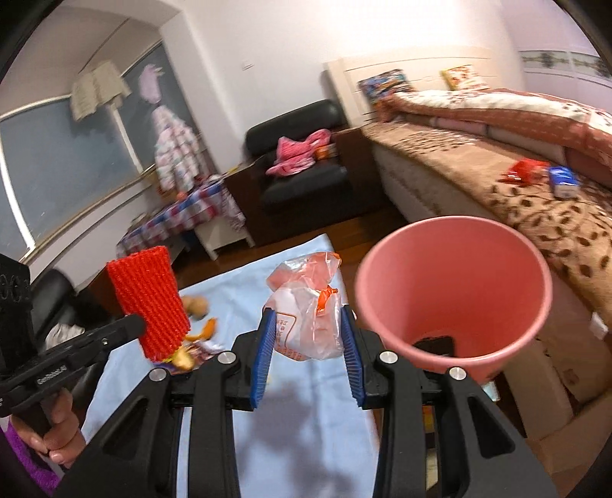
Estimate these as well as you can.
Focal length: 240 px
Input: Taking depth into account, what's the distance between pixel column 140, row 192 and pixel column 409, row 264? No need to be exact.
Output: distance from pixel column 140, row 192 to pixel column 409, row 264 is roughly 268 cm
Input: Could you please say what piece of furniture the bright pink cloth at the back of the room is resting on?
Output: A black chair
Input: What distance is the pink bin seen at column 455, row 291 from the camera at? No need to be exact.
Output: The pink bin seen at column 455, row 291 has a depth from the camera of 32 cm.
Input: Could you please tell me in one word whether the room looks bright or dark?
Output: Bright
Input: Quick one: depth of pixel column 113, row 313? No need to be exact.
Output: Pixel column 113, row 313 appears at a camera distance of 87 cm.
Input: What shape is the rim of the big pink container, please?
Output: Round
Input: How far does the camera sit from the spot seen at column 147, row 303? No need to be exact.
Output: The image puts the spot seen at column 147, row 303 at a depth of 16 cm.
